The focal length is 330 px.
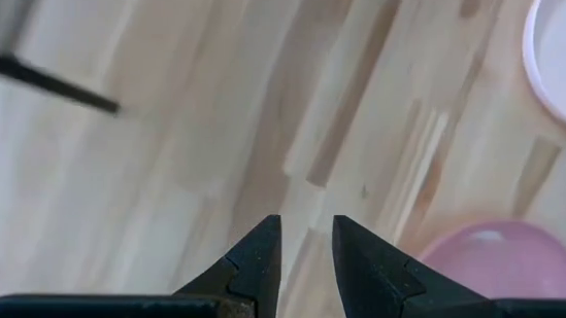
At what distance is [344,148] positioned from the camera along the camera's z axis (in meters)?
0.320

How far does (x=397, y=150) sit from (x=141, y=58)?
0.253m

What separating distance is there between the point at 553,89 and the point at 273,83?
11.14 inches

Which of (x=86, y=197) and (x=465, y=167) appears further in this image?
(x=465, y=167)

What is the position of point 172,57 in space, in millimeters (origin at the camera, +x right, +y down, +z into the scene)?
(-100, -92, 303)

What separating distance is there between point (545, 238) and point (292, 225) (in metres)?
0.266

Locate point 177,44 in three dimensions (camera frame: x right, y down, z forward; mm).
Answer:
(-95, -103, 304)

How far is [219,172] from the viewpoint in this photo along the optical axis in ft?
1.009

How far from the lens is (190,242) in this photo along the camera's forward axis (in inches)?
11.99

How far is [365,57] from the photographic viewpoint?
0.322 meters

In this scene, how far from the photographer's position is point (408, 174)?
32.6 centimetres

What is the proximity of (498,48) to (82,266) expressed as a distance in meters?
0.448

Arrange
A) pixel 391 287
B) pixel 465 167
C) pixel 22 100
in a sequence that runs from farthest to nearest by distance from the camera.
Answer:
pixel 465 167 → pixel 22 100 → pixel 391 287

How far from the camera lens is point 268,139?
1.024 feet

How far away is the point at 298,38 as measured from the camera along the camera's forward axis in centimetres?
31.5

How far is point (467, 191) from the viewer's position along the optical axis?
332 millimetres

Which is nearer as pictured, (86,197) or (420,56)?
(86,197)

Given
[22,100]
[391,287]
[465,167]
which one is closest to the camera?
[391,287]

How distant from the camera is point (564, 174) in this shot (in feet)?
1.126

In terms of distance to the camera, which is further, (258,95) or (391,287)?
(258,95)

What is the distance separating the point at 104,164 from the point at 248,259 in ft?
0.894

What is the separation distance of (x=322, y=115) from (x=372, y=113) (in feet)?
0.162

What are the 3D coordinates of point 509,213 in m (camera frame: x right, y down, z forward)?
(0.231, 0.056, 0.337)
